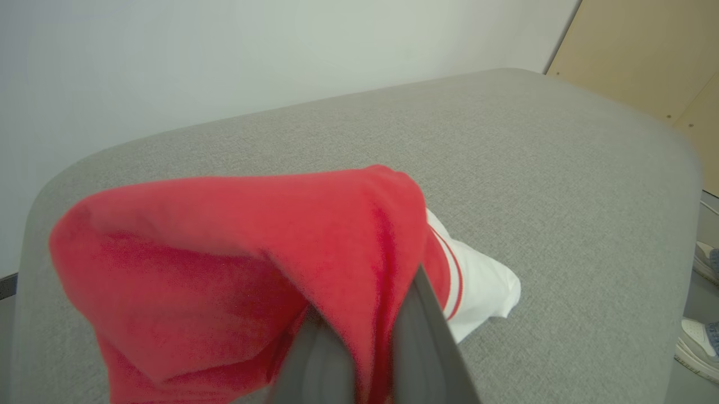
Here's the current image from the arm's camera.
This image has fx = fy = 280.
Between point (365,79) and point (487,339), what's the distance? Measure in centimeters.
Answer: About 50.5 centimeters.
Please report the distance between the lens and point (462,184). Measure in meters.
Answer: About 0.280 meters.
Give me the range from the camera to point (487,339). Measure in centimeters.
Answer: About 18.2 centimeters.
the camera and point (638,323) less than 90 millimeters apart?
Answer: No.
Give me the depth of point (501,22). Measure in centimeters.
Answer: About 65.7 centimeters.
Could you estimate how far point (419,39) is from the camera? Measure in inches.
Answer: About 21.9 inches.
